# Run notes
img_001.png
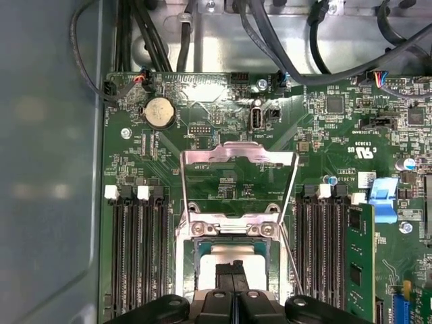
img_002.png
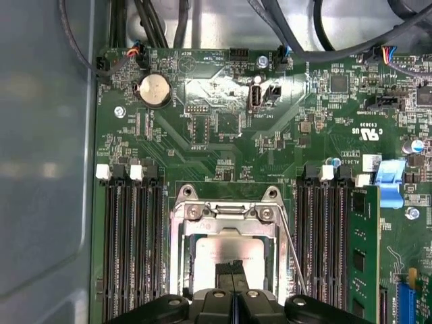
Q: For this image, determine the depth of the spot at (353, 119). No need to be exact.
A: roughly 18 cm
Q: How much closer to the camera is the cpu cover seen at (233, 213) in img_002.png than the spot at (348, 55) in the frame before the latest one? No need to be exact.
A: 3 cm
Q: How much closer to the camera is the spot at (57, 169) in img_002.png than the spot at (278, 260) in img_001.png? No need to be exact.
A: 4 cm
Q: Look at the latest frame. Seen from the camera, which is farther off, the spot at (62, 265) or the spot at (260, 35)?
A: the spot at (260, 35)
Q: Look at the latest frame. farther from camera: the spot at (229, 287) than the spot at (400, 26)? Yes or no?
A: no
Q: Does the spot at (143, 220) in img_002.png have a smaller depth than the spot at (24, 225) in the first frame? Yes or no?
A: no
